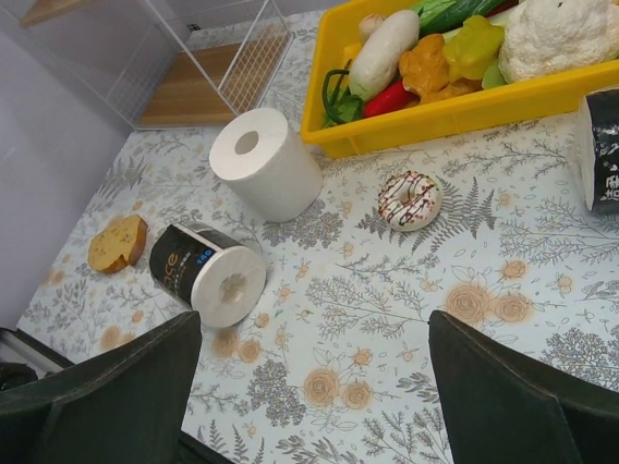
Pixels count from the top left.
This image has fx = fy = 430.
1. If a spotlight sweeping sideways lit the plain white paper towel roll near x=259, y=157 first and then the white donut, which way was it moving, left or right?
right
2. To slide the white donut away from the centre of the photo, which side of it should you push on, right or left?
left
